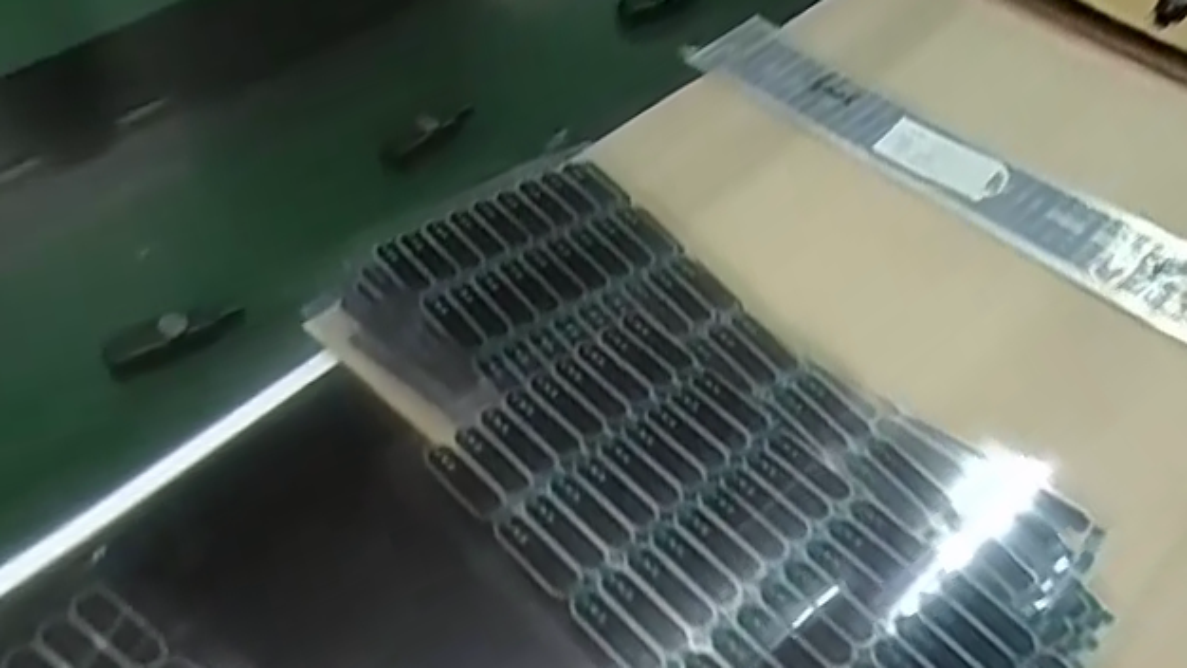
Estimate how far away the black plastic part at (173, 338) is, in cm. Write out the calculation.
Edge pixels: (104, 363), (242, 307)
Real size ≈ 6.5 cm
Size in pixels = √((242 - 104)² + (363 - 307)²) = 149 px
Focal length ≈ 1070 px
Depth = focal length · real size / size in pixels = 1070 · 6.5 / 149 = 46.7 cm
